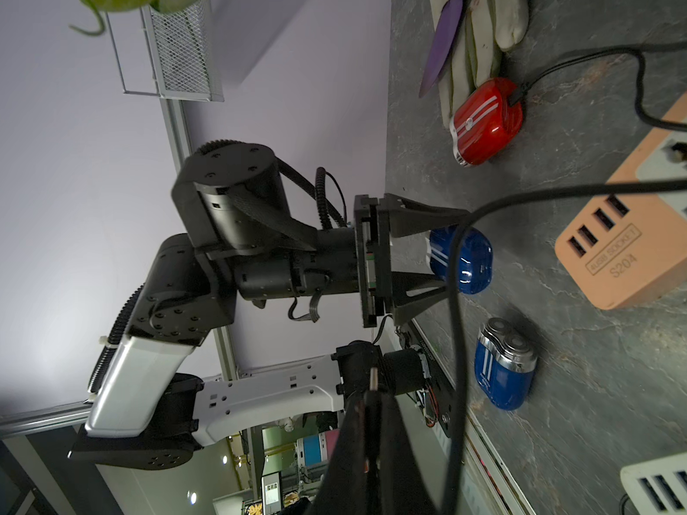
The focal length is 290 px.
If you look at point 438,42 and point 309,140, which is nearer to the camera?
point 438,42

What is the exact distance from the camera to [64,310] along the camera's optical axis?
25.87 inches

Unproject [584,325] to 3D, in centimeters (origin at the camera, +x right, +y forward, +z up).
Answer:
(17.1, 19.3, -4.5)

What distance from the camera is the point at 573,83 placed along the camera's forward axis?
18.2 cm

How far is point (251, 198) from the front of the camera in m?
0.190

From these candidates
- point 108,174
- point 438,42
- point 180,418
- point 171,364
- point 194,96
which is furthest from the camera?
point 108,174

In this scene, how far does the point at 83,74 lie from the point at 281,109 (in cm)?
30.8

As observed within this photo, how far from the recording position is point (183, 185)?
0.194 meters

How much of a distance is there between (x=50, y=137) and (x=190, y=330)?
527 mm

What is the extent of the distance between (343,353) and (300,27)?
1.728ft

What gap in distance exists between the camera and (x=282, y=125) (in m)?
0.572

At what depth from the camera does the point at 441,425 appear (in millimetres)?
430

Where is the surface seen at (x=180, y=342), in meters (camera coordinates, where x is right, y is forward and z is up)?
(-0.136, 0.262, -0.067)

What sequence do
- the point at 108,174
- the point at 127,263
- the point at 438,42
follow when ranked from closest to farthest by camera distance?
the point at 438,42
the point at 108,174
the point at 127,263

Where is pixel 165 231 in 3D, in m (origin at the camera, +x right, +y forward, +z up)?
(-0.357, 0.623, 0.050)

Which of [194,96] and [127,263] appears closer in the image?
[194,96]

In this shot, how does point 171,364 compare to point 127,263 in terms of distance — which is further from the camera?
point 127,263

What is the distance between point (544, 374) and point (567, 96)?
0.203 m

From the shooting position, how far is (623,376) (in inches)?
6.76

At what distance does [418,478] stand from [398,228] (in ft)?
0.570

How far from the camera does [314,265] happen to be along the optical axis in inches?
9.63

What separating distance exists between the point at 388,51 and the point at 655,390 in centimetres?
59.5

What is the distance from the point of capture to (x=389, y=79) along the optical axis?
20.43 inches
